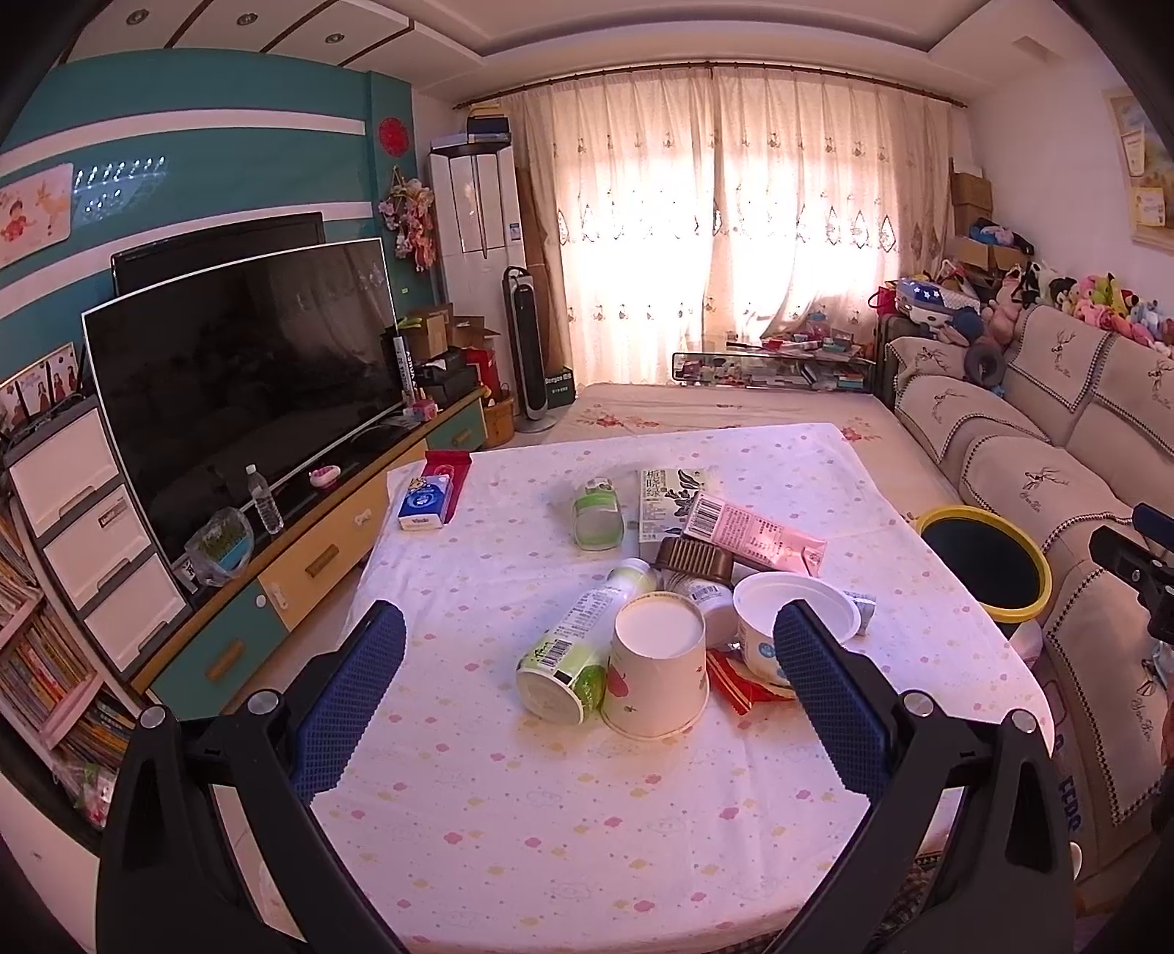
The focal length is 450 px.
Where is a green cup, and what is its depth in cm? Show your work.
Pixel: (599, 511)
Edge pixels: (599, 484), (599, 550)
Apparent span = 550 - 484 = 66 px
Real span ≈ 6.7 cm
Distance = focal length * real span / apparent span = 450 * 6.7 / 66 = 45.7 cm
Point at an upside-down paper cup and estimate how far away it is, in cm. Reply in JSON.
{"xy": [657, 672], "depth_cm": 23.6}
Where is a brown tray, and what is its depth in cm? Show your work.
Pixel: (694, 562)
Edge pixels: (659, 549), (733, 567)
Apparent span = sqrt((733 - 659)^2 + (567 - 549)^2) = 76 px
Real span ≈ 6.2 cm
Distance = focal length * real span / apparent span = 450 * 6.2 / 76 = 36.7 cm
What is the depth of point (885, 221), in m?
2.030
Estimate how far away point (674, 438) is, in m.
0.615
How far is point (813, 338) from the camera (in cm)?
245.4
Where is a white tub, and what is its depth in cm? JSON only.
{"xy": [759, 634], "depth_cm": 25.7}
